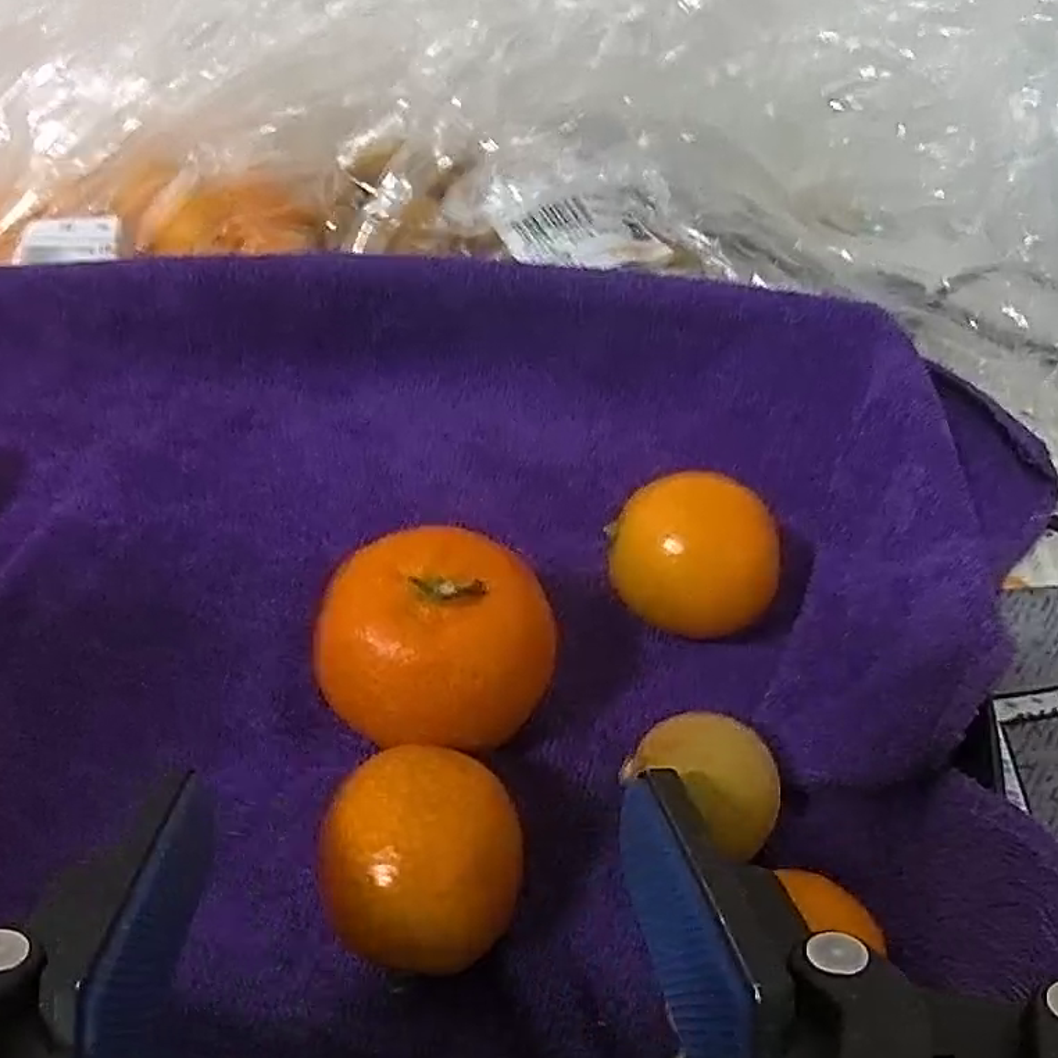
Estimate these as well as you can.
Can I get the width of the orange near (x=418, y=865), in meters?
0.030 m.

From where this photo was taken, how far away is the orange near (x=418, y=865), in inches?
4.6 in.

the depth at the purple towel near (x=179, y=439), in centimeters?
22.9 cm.

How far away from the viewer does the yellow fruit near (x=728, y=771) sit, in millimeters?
126 mm.

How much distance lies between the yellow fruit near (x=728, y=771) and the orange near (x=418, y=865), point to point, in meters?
0.051 m.

